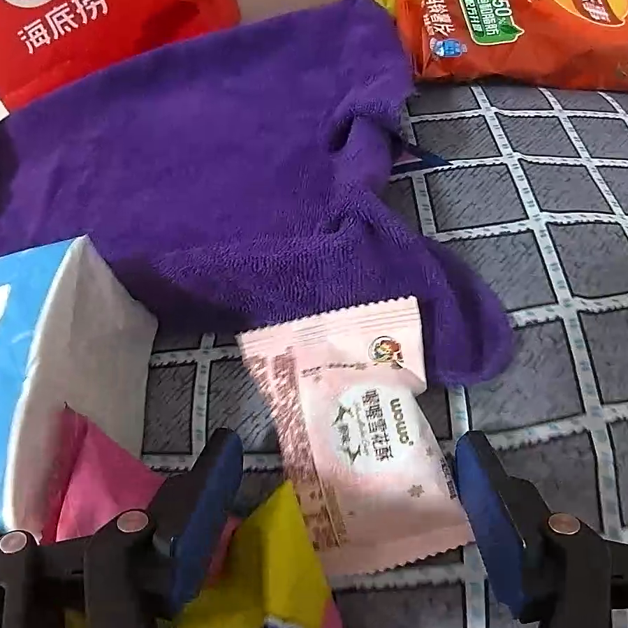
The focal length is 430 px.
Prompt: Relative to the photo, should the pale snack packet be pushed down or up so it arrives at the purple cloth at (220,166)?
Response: up

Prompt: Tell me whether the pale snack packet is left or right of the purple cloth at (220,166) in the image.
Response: right

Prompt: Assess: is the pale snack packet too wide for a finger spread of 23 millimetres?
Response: Yes.

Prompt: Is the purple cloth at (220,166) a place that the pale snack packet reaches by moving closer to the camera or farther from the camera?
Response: farther

